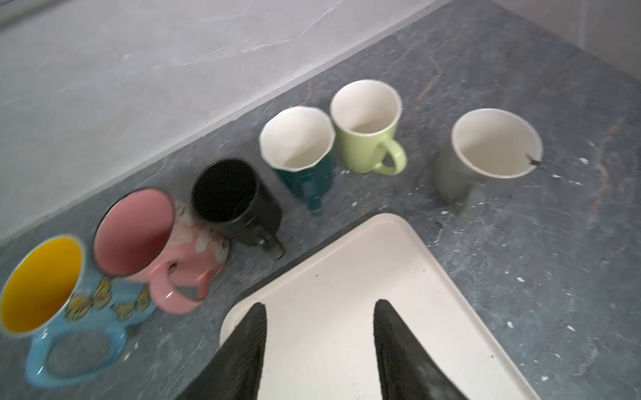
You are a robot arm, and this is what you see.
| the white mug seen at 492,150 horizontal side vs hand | Right. |
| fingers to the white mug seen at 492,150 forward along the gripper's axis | 178 mm. |
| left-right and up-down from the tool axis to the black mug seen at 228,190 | 120 mm left and 48 mm down. |
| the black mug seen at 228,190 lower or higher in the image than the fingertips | Higher. |
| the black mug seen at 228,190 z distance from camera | 300 mm. |
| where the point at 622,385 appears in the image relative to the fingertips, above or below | Below. |
